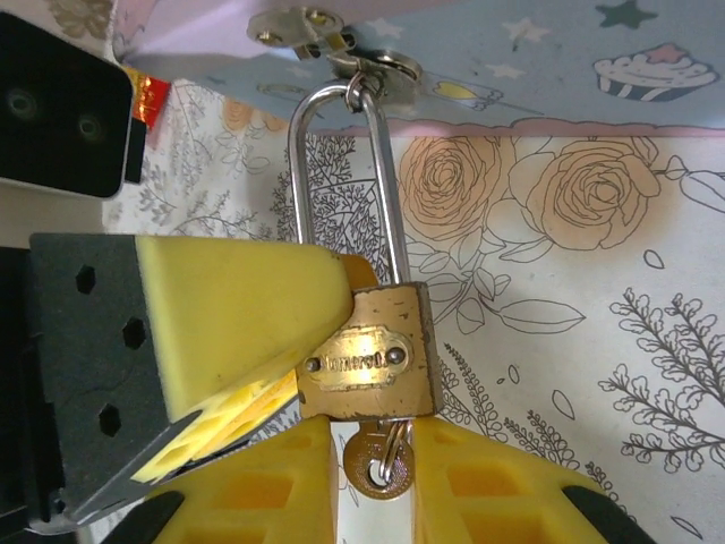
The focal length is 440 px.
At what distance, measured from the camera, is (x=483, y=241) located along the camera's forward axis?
12.0 cm

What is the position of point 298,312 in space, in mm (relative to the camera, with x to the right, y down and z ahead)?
(-13, 8, 83)

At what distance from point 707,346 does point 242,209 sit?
18.7cm

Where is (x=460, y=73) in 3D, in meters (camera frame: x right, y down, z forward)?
(0.019, -0.040, 0.088)

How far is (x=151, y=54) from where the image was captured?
10.6cm

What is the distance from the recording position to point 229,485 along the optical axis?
67 millimetres

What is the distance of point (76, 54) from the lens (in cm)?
12.3

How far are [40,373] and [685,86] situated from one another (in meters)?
0.140

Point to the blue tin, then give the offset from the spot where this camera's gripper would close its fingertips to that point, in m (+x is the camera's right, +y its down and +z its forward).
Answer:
(566, 45), offset (0.031, -0.072, -0.023)

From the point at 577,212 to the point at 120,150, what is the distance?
0.134 metres

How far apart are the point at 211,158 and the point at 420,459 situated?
221 millimetres

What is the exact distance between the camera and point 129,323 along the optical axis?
8.0 cm

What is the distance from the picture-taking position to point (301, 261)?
0.086m

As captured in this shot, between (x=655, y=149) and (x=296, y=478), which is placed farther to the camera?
(x=655, y=149)

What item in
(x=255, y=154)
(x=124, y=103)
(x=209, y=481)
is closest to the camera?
(x=209, y=481)

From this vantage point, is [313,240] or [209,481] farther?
[313,240]

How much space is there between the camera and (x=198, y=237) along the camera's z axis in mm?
83

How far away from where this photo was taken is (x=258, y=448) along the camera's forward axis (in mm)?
76
